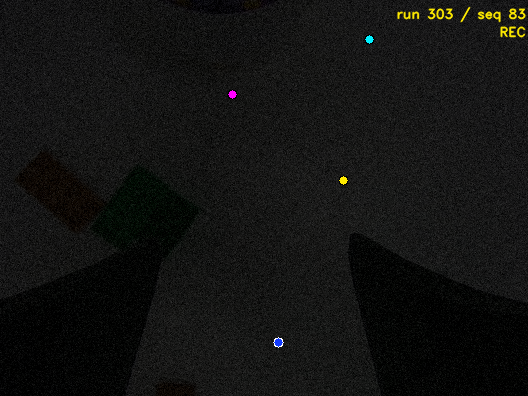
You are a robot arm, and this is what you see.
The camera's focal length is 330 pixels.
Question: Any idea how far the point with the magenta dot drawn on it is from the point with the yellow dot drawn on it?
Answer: 12.1 centimetres

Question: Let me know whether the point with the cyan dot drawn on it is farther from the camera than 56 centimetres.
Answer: Nope

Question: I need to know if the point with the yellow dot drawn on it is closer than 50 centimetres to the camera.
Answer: Yep

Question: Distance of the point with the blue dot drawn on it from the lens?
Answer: 28.2 centimetres

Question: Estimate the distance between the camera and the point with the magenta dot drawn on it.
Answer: 27.6 centimetres

